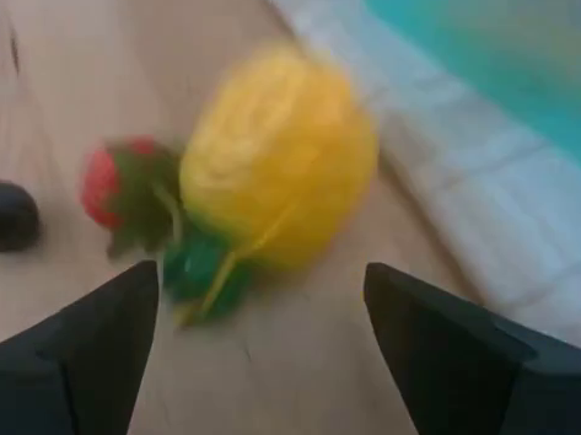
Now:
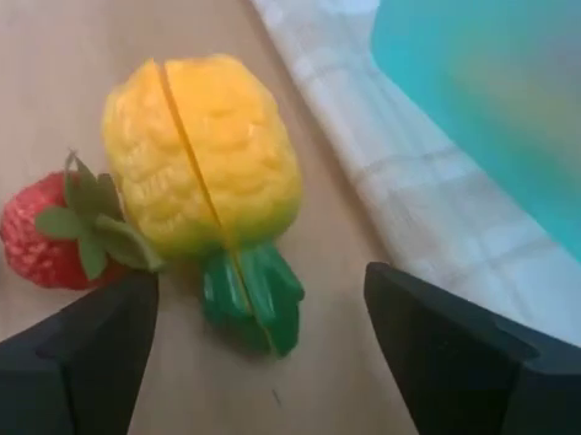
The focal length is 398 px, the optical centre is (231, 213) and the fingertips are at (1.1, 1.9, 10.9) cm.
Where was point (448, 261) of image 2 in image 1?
[445, 166]
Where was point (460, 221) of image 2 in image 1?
[453, 134]
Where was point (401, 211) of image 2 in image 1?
[397, 128]
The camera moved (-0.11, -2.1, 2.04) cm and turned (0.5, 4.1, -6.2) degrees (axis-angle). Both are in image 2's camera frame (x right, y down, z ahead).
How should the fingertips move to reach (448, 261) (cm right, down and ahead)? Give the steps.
Same point in image 1: (445, 166)
Lens distortion: small
Corrected for the turn = (445, 166) rotated by (-0.5, -4.1, 6.2) degrees = (413, 192)
Shift in y = 192 - 261 = -69 px
Pixels from centre = 192 - 213 = -21 px
Depth = (focal length * move down - pixels from centre * move ahead) / shift = (398 * (-2.1) - (-21) * 2.04) / (-69) = (-835.8 - (-42.84)) / (-69) = -792.96 / (-69) = 11.5 cm
Right of the camera = (x - centre x) * depth / focal length = (448 - 231) * 11.5 / 398 = 6.3 cm
Down from the camera = (y - centre y) * depth / focal length = (261 - 213) * 11.5 / 398 = 1.4 cm
From the fingertips = (right, down, depth) - fingertips = (6.3, 1.4, 11.5) - (1.1, 1.9, 10.9) = (5.2, -0.5, 0.6) cm
Between the fingers? no
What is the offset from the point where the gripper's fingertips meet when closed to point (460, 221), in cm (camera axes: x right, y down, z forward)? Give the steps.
Same point in image 1: (453, 134)
Lens distortion: small
Corrected for the turn = (453, 134) rotated by (-0.5, -4.1, 6.2) degrees = (423, 162)
Shift in y = 162 - 221 = -59 px
Pixels from centre = 162 - 213 = -51 px
Depth = (focal length * move down - pixels from centre * move ahead) / shift = (398 * (-2.1) - (-51) * 2.04) / (-59) = (-835.8 - (-104.04)) / (-59) = -731.76 / (-59) = 12.4 cm
Right of the camera = (x - centre x) * depth / focal length = (460 - 231) * 12.4 / 398 = 7.1 cm
Down from the camera = (y - centre y) * depth / focal length = (221 - 213) * 12.4 / 398 = 0.2 cm
From the fingertips = (right, down, depth) - fingertips = (7.1, 0.2, 12.4) - (1.1, 1.9, 10.9) = (6.0, -1.7, 1.5) cm
Between the fingers? no
